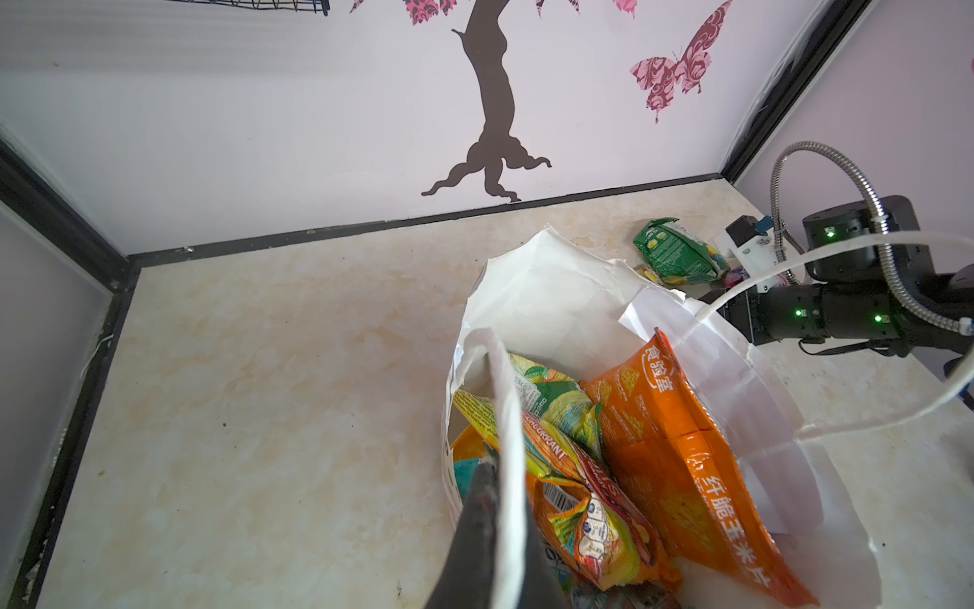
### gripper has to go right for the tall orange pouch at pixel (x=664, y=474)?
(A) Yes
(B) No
(A)

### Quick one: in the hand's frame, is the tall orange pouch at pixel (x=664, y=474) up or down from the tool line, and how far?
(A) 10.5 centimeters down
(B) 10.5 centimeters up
(A)

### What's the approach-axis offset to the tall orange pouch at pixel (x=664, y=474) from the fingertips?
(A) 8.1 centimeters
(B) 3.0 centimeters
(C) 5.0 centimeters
(A)

